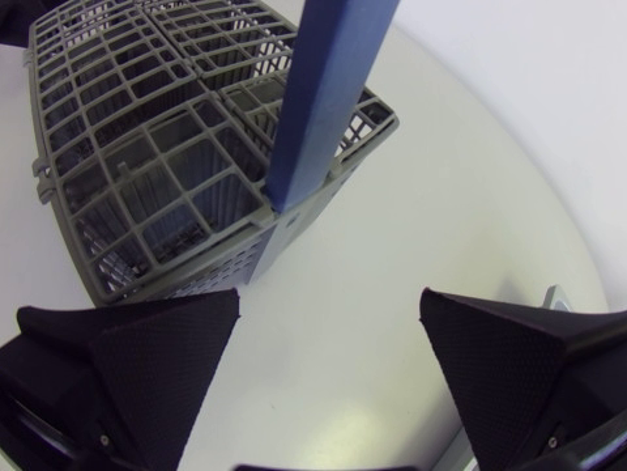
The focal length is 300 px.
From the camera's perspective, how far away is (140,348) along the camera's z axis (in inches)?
2.25

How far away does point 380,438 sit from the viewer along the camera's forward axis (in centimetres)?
18.6

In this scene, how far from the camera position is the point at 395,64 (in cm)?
38.0

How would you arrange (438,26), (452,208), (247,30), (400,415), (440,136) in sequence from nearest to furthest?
(247,30)
(400,415)
(452,208)
(440,136)
(438,26)

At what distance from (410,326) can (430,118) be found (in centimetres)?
27.0

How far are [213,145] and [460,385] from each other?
0.126 m

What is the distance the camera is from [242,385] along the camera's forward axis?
17.7 cm

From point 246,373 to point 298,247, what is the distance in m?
0.101

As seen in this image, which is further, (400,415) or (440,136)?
(440,136)

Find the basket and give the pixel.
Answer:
(162, 144)

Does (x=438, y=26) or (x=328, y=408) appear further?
(x=438, y=26)

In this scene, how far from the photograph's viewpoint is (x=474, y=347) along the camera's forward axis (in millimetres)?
74

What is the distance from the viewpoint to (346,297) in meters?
0.224

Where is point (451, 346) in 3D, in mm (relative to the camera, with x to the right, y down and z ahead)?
(46, 38, 88)

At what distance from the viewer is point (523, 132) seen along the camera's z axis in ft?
1.377

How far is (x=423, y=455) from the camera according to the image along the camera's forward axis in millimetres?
187

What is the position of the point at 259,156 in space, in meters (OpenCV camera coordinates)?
(-0.022, -0.032, 0.116)

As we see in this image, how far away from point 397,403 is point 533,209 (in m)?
0.354
